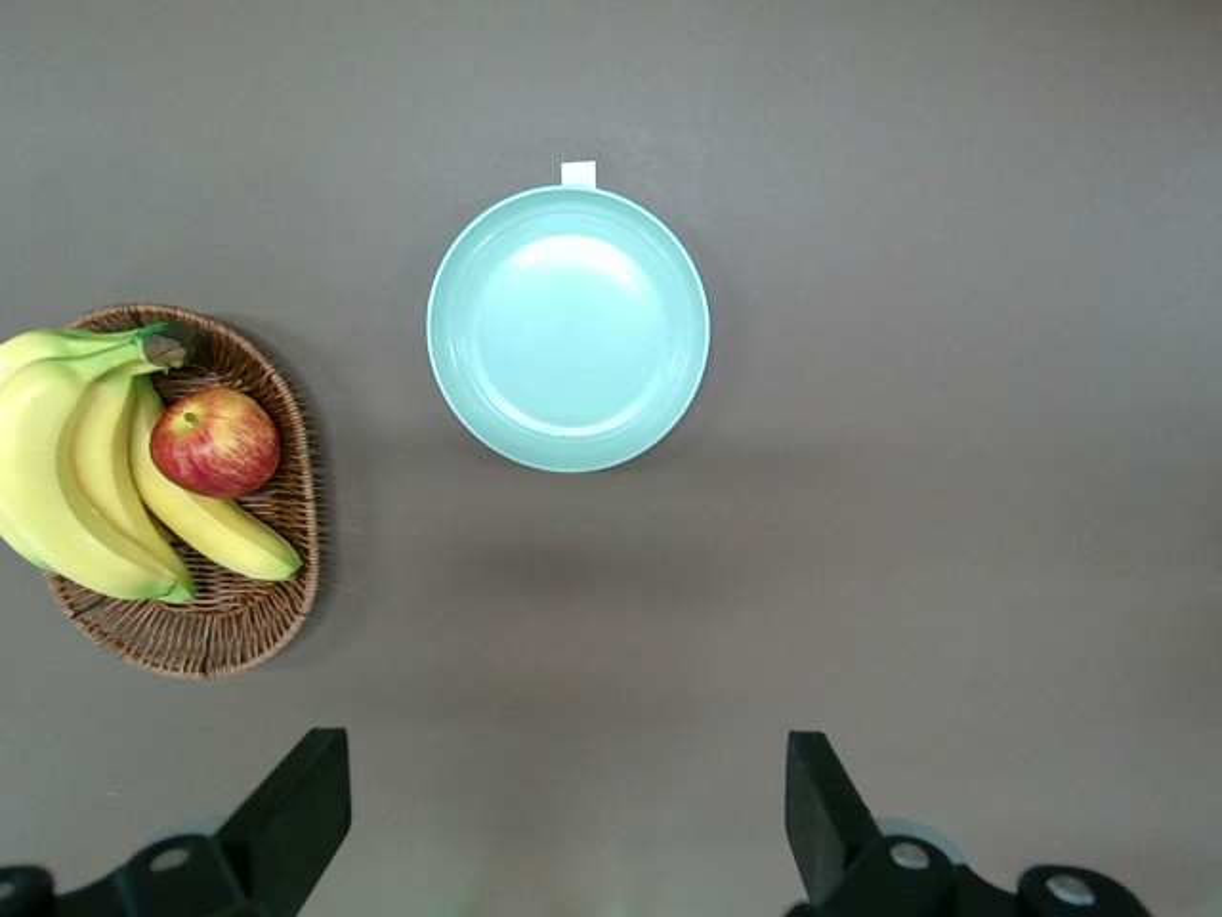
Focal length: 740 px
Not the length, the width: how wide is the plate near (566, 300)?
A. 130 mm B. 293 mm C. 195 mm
C
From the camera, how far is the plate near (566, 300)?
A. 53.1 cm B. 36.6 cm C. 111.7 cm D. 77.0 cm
A
